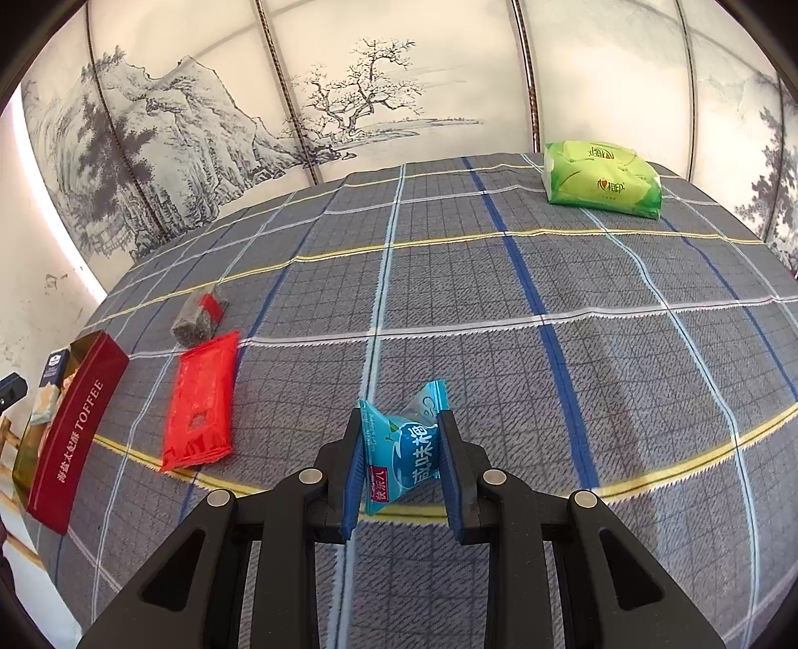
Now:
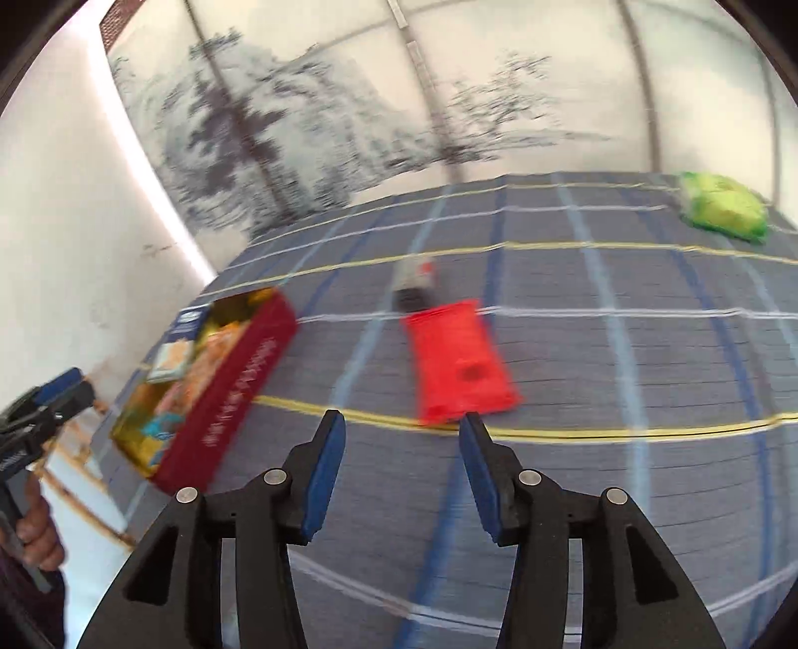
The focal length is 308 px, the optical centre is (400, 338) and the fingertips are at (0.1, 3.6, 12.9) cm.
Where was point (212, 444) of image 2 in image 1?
[63, 480]
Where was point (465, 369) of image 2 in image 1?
[196, 414]
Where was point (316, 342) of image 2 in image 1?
[133, 380]
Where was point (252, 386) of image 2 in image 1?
[86, 426]
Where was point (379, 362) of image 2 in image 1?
[158, 402]
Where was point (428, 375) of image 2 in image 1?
[173, 419]
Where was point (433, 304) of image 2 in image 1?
[206, 339]
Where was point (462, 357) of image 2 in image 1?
[197, 402]
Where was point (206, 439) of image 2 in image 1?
[60, 475]
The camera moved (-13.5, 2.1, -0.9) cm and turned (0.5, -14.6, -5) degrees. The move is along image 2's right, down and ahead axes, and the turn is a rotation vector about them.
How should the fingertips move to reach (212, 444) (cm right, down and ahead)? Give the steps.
Same point in image 1: (63, 480)
Lens distortion: too large to triangulate
Depth: about 20.9 cm
Right of the camera: about -15.5 cm
Down from the camera: about 8.7 cm
From the fingertips = (right, down, depth) - fingertips = (-15.5, 8.7, 20.9) - (0.1, 3.6, 12.9) = (-15.6, 5.1, 8.0) cm
Between the fingers? no
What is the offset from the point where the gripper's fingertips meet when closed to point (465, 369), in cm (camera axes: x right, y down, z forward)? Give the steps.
Same point in image 1: (196, 414)
Lens distortion: too large to triangulate
Depth: about 20.0 cm
Right of the camera = (x - centre x) * depth / focal length = (465 - 400) * 20.0 / 308 = 4.2 cm
Down from the camera = (y - centre y) * depth / focal length = (369 - 338) * 20.0 / 308 = 2.0 cm
From the fingertips = (right, down, depth) - fingertips = (4.2, 2.0, 20.0) - (0.1, 3.6, 12.9) = (4.1, -1.6, 7.1) cm
Between the fingers? no
